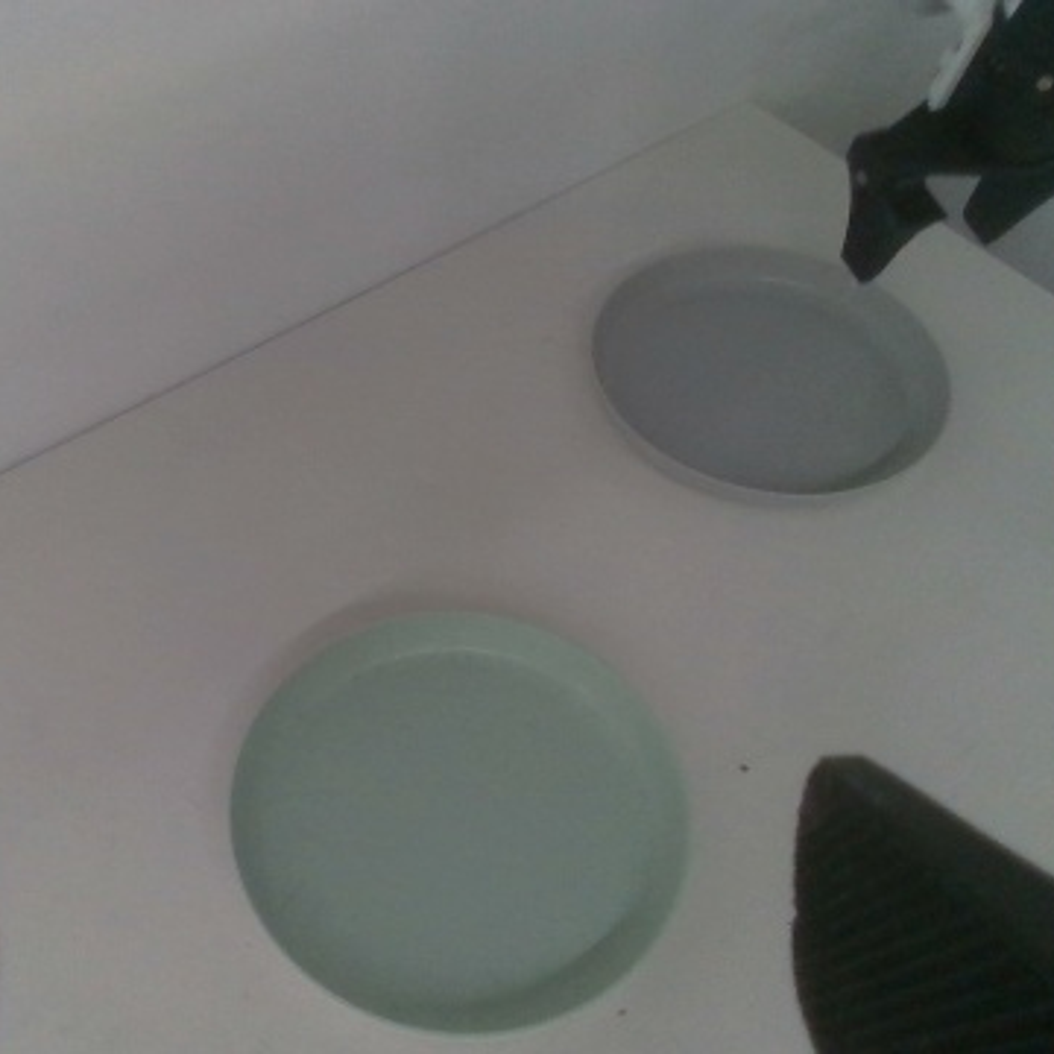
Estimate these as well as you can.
Side to side, the width of the grey bowl at (774, 373) is about 19cm.
Between the mint green bowl at (458, 812) and the grey bowl at (774, 373), the one closer to the camera is the mint green bowl.
Measured point to point, the grey bowl at (774, 373) and the mint green bowl at (458, 812) are 33cm apart.
